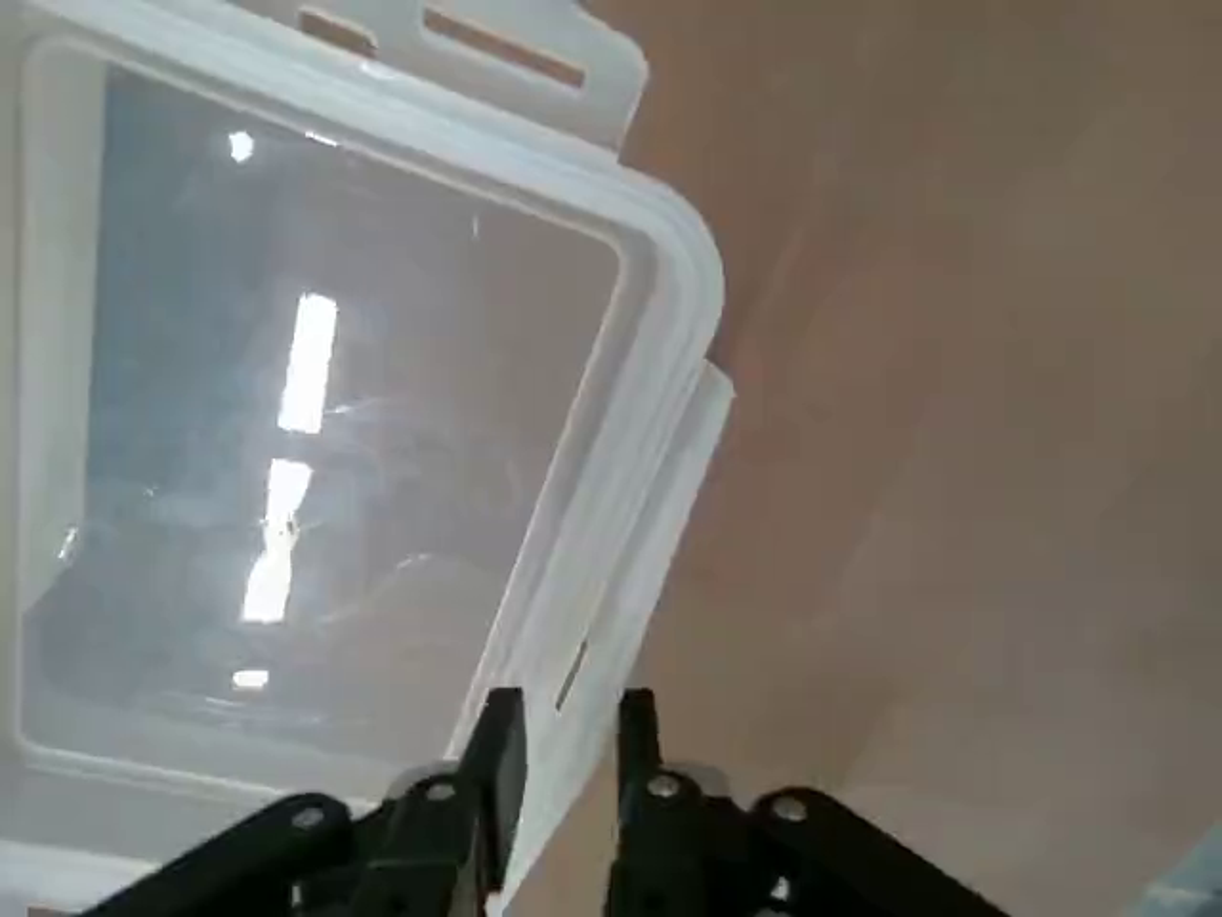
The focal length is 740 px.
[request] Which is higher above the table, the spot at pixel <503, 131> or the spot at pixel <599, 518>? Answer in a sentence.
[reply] It's the spot at pixel <503, 131>.
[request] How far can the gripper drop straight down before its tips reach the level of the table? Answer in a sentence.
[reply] The tips are 130 mm up.
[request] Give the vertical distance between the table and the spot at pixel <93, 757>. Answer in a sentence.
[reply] It's 27 mm up.
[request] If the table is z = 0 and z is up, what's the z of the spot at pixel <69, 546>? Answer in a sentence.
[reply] It's 20 mm up.
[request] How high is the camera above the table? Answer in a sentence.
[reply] It's 245 mm up.
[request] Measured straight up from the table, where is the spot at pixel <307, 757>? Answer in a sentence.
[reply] Its height is 16 mm.
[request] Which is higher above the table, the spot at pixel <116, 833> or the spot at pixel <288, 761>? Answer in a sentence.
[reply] The spot at pixel <116, 833> is higher.
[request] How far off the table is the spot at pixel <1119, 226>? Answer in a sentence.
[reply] Its height is 0 mm.
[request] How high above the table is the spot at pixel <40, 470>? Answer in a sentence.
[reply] It's 24 mm up.
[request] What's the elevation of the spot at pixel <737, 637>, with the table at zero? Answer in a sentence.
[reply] Its height is 0 mm.
